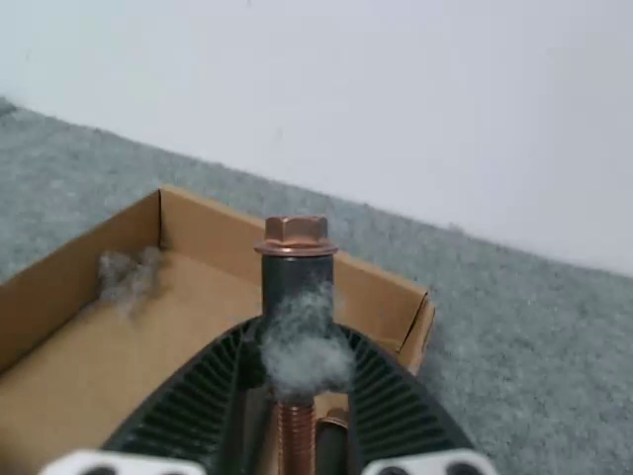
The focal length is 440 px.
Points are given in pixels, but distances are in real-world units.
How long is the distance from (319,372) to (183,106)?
11.40 inches

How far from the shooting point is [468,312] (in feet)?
0.872

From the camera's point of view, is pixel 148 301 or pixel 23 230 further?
pixel 23 230

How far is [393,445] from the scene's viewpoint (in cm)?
8.4

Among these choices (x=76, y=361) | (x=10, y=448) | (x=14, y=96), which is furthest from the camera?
(x=14, y=96)

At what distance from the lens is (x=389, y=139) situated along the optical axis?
0.311 meters

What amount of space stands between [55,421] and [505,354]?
21.8 cm

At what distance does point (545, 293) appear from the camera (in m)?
0.290

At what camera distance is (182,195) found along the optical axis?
0.795 feet

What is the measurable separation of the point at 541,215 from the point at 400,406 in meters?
0.262

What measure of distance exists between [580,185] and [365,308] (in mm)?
174

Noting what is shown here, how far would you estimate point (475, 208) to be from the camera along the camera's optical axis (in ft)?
1.058

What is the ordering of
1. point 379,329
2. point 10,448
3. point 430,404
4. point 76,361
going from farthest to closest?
point 379,329 > point 76,361 > point 10,448 > point 430,404

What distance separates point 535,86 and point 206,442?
0.270m

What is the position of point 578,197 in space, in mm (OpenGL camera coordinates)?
(168, 27, -299)

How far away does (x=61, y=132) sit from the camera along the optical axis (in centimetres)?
37.5

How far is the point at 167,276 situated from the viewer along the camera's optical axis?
251 millimetres

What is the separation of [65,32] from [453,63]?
0.931 ft

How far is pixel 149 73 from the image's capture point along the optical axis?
0.334m

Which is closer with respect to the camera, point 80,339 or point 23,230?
point 80,339

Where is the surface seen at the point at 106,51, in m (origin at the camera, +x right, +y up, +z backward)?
(-0.164, 0.139, -0.333)

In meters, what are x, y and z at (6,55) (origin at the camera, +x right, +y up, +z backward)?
(-0.260, 0.148, -0.360)
